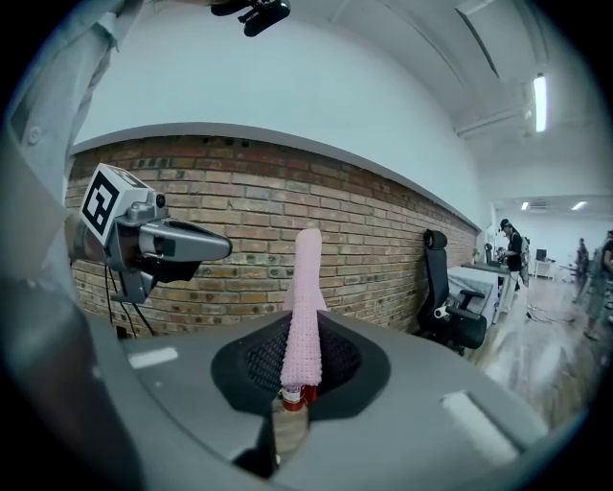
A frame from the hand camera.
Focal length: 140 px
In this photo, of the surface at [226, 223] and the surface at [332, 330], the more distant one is the surface at [226, 223].
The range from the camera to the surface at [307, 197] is 70.0 cm.
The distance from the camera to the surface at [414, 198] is 102.3 cm.
